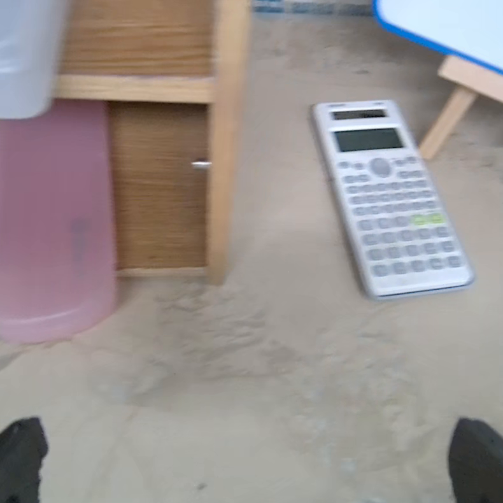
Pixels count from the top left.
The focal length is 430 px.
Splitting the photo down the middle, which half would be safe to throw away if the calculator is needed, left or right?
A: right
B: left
B: left

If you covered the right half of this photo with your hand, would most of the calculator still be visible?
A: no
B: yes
A: no

